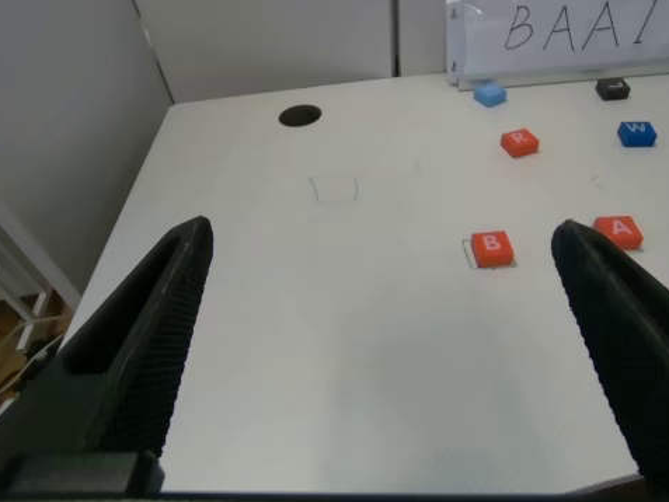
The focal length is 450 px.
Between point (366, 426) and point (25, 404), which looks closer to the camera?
point (25, 404)

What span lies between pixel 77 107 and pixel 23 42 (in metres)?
0.093

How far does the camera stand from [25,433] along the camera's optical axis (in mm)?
71

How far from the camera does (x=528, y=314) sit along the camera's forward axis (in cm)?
35.9

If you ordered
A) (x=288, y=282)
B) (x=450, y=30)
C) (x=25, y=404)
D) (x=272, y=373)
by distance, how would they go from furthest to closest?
(x=450, y=30) > (x=288, y=282) > (x=272, y=373) > (x=25, y=404)

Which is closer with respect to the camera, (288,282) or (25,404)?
(25,404)

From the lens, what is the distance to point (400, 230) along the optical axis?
443 mm

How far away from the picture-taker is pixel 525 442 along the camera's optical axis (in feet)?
0.958

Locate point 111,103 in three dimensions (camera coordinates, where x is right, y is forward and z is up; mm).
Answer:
(-314, 640, 209)

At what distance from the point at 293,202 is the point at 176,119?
0.937ft

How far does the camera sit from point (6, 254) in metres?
1.233

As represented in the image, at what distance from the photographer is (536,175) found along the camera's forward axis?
476 millimetres

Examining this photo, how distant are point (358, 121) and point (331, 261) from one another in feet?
0.820

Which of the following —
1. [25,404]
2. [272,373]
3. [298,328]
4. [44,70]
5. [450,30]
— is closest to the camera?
[25,404]

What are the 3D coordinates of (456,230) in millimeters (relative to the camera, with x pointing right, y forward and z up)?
(118, 434, 20)

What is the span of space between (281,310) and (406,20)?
17.93 inches

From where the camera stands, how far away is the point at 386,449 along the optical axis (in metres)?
0.299

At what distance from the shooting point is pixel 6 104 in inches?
18.93

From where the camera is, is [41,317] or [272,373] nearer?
[272,373]

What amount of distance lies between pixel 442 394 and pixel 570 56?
516 millimetres

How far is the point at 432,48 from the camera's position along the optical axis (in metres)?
0.641

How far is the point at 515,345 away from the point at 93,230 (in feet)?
1.757

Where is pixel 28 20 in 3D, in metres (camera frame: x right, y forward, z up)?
(-0.340, 0.505, 0.257)
